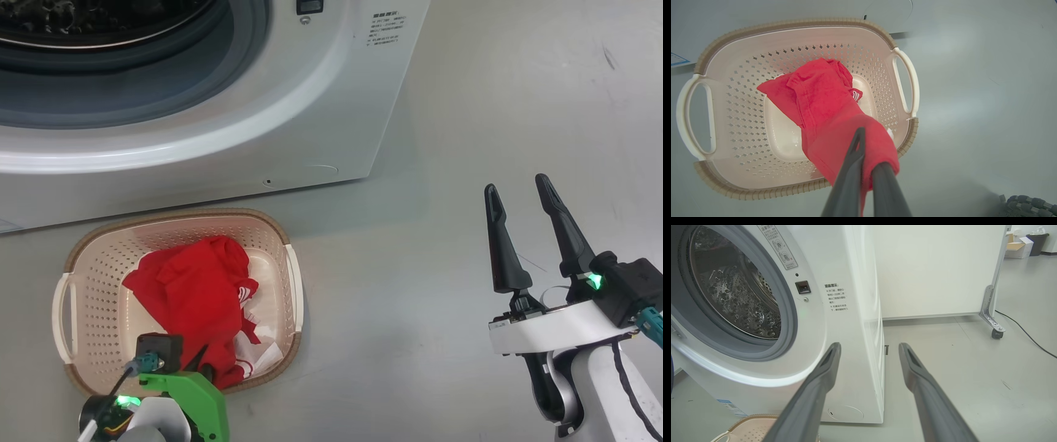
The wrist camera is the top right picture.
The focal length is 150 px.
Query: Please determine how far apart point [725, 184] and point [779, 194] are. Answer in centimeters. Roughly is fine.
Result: Around 6 cm.
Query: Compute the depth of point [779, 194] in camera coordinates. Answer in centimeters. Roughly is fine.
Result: The camera is 16 cm from point [779, 194].
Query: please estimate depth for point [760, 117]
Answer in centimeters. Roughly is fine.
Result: Around 29 cm.
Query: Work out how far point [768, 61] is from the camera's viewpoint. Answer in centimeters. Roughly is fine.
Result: The depth is 25 cm.
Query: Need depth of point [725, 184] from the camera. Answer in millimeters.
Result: Maybe 158 mm.
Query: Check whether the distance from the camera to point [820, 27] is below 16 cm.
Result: No.
